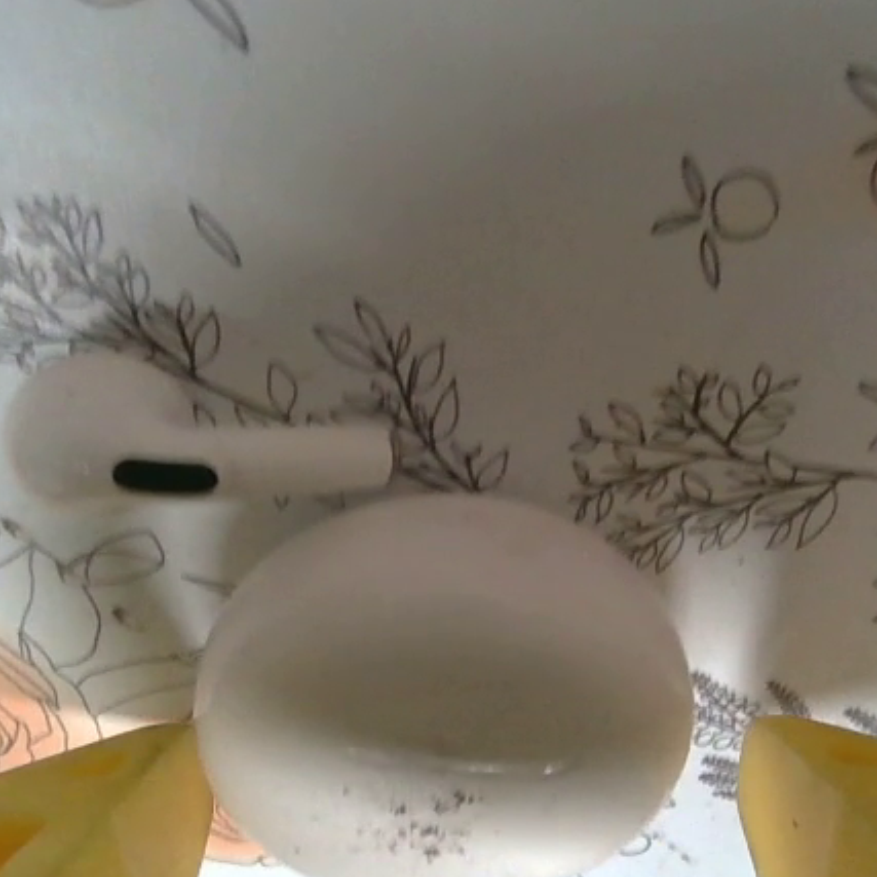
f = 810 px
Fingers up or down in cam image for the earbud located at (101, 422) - up
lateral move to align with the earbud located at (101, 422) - left: 0.030 metres
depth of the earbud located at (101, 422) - 0.063 metres
